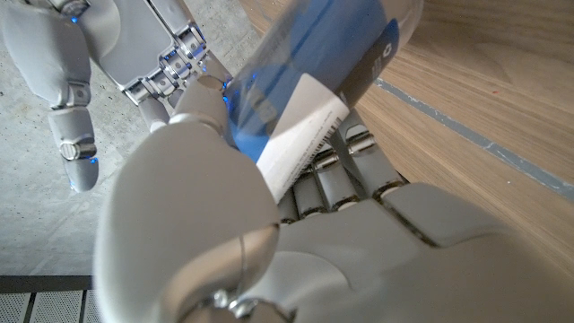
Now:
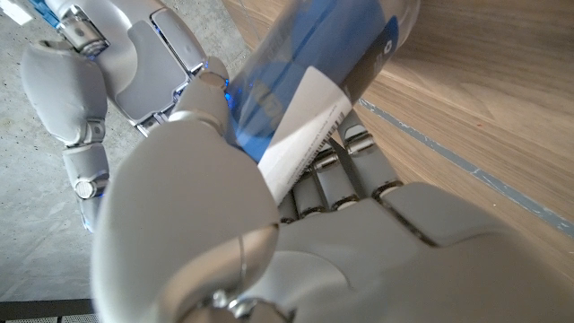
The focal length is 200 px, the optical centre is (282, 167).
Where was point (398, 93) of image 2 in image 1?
[407, 63]
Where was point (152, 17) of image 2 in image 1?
out of view
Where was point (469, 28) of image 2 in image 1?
out of view
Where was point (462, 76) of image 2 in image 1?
[477, 35]
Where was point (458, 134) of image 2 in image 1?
[471, 104]
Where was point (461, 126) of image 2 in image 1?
[475, 94]
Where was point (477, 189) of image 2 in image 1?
[490, 166]
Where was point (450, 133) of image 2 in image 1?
[463, 104]
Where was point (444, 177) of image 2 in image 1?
[455, 154]
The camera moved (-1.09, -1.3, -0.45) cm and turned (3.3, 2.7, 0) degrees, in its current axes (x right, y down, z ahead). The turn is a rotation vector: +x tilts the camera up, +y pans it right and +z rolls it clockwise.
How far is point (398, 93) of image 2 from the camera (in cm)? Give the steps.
In image 1: (407, 63)
Lens distortion: small, but non-square pixels can throw off triangulation
Depth ≈ 24.9 cm
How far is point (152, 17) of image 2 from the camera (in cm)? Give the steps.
In image 1: out of view, so can't triangulate
Depth ≈ 15.9 cm
